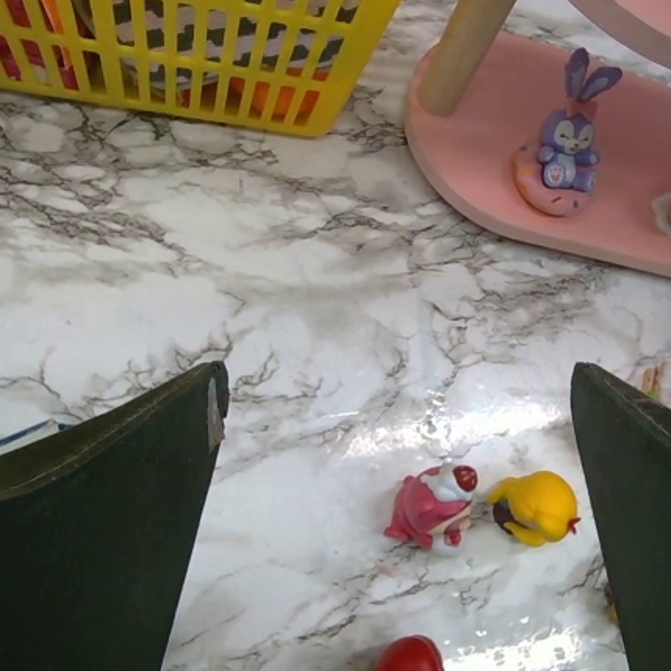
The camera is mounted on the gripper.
width of the pink toy near (430, 515) (cm): 4
depth reading for the pink toy near (430, 515) (cm): 30
